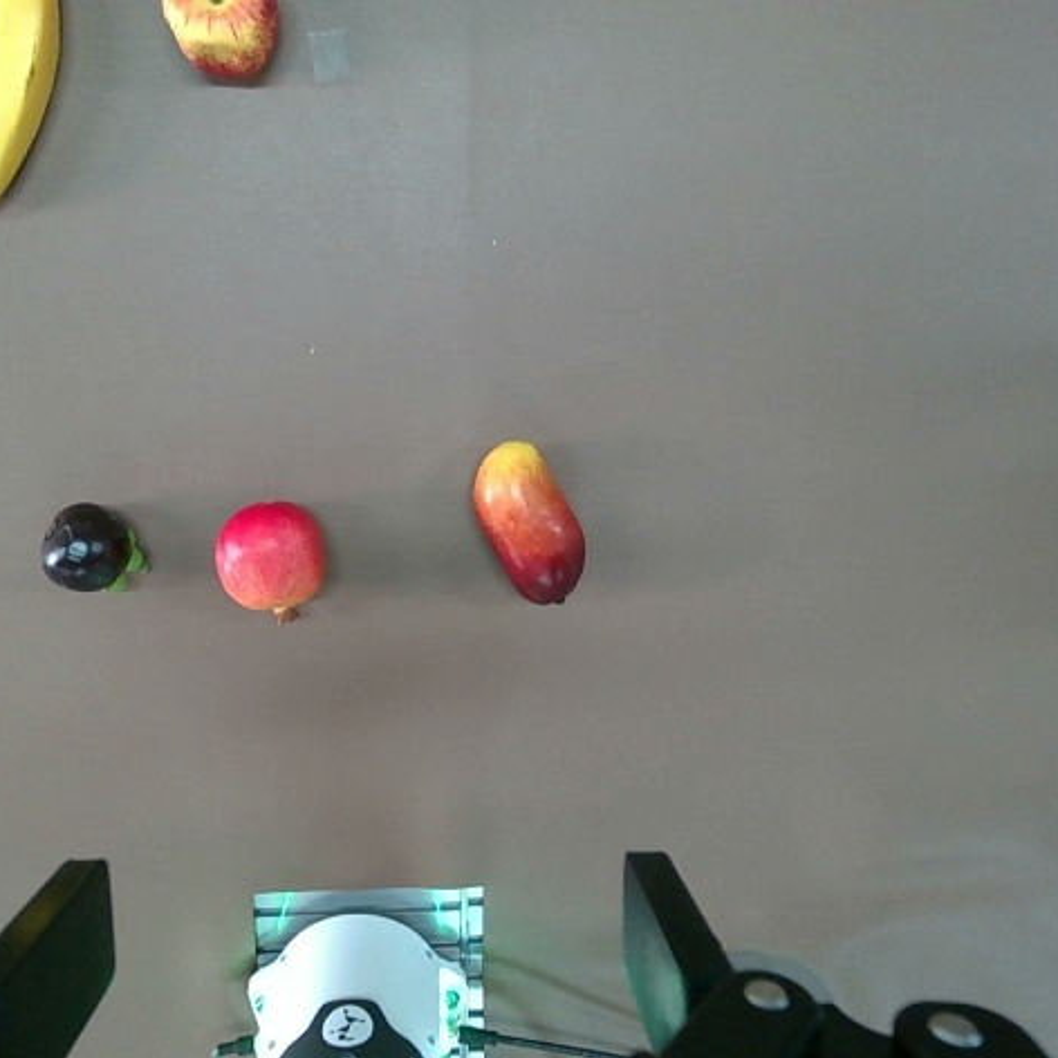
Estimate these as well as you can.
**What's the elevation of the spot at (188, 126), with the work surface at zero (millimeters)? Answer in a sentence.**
It's 0 millimetres up.

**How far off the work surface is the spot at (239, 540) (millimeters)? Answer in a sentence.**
It's 59 millimetres up.

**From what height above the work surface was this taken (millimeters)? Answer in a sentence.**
It's 631 millimetres up.

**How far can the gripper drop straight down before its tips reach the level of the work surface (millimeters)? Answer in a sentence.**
The drop is 490 millimetres.

